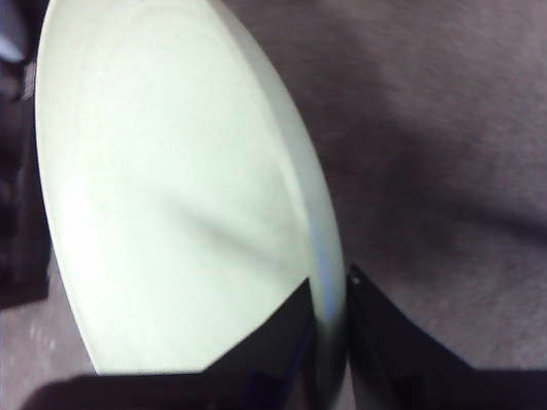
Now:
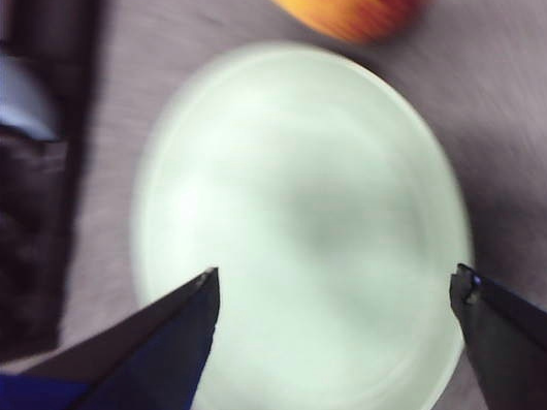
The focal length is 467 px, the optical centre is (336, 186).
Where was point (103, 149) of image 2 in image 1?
hidden
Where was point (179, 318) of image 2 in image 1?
on the gripper
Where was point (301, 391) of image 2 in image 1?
hidden
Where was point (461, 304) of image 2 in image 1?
on the gripper
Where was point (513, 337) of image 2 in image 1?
on the gripper
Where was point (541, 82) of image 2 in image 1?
out of view
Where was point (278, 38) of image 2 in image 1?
out of view
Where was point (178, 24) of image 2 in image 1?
out of view
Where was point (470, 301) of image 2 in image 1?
on the gripper
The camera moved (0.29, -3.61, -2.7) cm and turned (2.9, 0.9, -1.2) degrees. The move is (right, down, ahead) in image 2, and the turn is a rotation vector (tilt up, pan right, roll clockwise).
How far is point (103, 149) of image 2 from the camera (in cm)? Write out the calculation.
Match in image 1: hidden, so can't triangulate
Depth by eye: about 34.0 cm
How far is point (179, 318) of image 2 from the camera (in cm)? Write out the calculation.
Match in image 1: it moves with the camera, so can't triangulate
Depth by eye: about 10.3 cm
